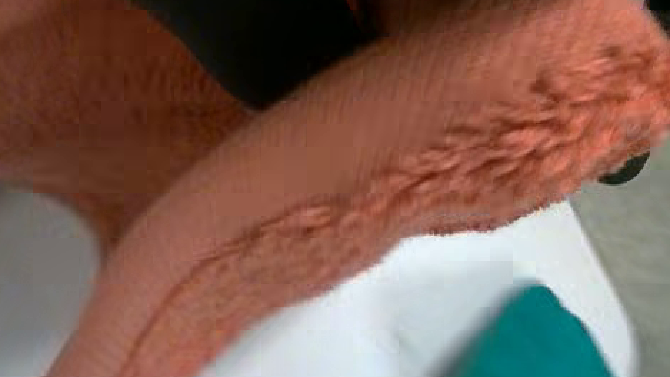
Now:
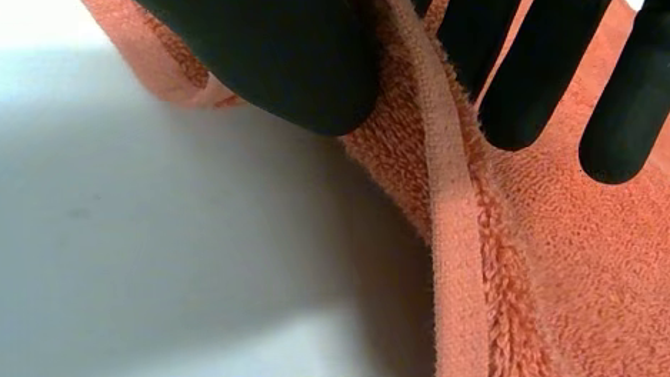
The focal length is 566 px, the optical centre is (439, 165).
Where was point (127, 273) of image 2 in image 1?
out of view
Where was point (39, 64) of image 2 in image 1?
out of view
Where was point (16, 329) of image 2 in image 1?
out of view
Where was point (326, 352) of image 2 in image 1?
out of view
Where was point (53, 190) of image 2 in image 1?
out of view
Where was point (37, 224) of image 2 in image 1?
out of view
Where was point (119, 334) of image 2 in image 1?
out of view
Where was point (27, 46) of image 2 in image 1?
out of view
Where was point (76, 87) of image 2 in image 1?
out of view
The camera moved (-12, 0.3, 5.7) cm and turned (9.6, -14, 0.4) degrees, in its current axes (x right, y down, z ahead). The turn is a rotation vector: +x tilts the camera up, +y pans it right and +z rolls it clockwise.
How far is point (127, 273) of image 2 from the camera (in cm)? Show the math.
Same point in image 1: out of view, so can't triangulate
Estimated depth ≈ 10.6 cm
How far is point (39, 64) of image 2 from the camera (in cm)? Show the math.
Same point in image 1: out of view, so can't triangulate
Estimated depth ≈ 11.4 cm
